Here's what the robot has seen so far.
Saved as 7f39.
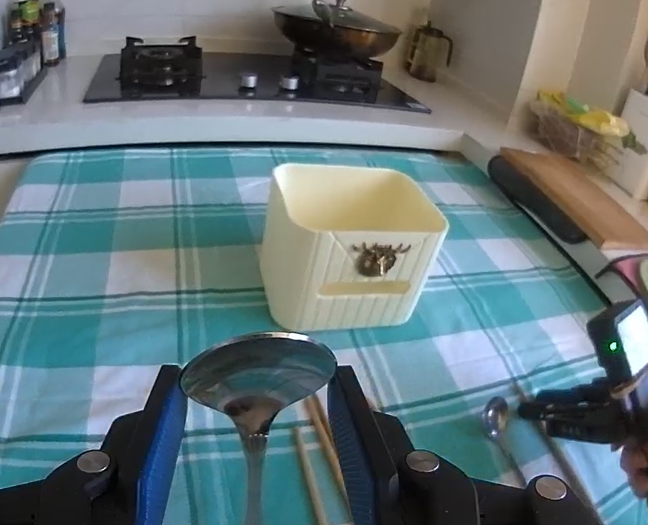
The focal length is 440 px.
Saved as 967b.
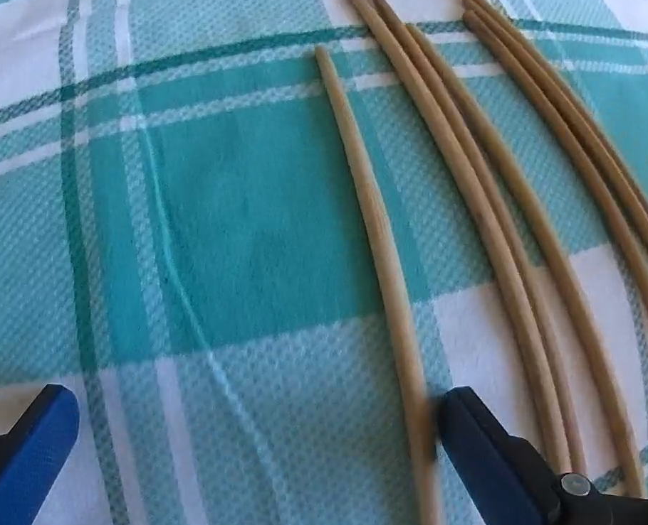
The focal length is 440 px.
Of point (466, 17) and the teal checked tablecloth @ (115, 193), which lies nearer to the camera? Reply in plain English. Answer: Point (466, 17) and the teal checked tablecloth @ (115, 193) differ in depth, and the closer of them is the teal checked tablecloth @ (115, 193).
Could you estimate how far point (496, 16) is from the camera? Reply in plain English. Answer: Point (496, 16) is at a depth of 15.1 centimetres.
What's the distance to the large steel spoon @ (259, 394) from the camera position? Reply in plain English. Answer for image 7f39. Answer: Judging by eye, the large steel spoon @ (259, 394) is 10.8 centimetres from the camera.
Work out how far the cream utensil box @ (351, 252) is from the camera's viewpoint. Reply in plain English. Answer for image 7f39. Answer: The cream utensil box @ (351, 252) is at a depth of 39.5 centimetres.
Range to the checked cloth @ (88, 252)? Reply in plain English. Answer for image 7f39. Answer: Looking through the camera, the checked cloth @ (88, 252) is about 46.8 centimetres away.
